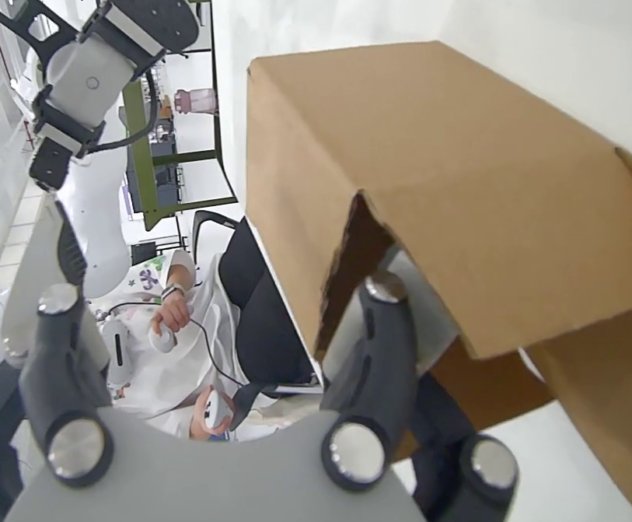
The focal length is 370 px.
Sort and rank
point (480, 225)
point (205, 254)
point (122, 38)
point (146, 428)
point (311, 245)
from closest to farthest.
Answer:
point (146, 428) → point (480, 225) → point (311, 245) → point (122, 38) → point (205, 254)

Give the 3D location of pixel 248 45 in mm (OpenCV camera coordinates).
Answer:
(-66, -224, 346)

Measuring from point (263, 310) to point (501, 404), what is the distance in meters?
0.651

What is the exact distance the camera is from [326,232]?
97 mm

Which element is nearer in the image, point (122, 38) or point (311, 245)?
point (311, 245)

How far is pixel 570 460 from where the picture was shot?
0.149 meters

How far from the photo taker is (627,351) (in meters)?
0.116

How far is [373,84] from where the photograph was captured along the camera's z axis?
0.370 ft

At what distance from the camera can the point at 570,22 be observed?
10.0cm

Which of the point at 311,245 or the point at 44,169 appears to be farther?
the point at 44,169

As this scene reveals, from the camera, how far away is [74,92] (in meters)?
0.200

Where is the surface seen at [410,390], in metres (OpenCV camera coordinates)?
(0.017, 0.023, 0.077)

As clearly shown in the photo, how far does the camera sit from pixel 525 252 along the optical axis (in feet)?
0.274

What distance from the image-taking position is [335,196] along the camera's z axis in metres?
0.089

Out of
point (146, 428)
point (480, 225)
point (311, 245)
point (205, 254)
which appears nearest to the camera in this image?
point (146, 428)

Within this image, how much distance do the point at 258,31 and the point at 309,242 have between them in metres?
0.297

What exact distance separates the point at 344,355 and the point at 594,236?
0.060 metres

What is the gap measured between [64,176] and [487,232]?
214 mm

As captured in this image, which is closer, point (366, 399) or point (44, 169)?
point (366, 399)

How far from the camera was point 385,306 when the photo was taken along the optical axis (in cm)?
8.7

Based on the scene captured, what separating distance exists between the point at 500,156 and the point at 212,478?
92 mm

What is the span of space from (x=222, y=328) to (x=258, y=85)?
2.851ft

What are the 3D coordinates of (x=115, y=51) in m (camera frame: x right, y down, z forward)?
(-0.128, -0.135, 0.200)
